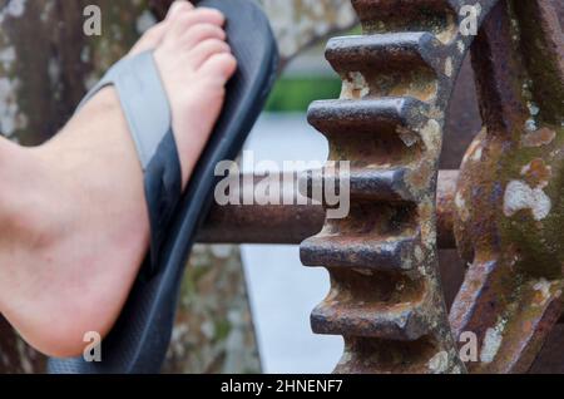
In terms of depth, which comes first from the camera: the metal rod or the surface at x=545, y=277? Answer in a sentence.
That's the surface at x=545, y=277.

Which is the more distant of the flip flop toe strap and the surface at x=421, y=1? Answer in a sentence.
The flip flop toe strap is further away.

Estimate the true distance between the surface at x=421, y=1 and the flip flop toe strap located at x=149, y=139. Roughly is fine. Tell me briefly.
Just about 14 inches.

